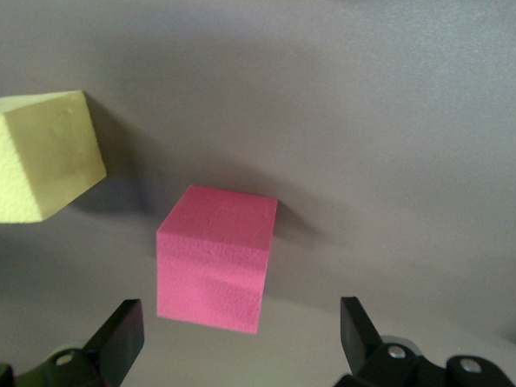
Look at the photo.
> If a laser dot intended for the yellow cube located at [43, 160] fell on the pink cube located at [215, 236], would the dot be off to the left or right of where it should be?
right
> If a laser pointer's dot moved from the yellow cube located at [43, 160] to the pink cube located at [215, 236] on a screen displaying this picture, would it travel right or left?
right
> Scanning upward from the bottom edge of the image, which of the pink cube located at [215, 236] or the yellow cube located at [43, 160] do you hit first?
the pink cube
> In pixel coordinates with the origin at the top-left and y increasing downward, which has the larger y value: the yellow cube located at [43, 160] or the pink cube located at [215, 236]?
the pink cube
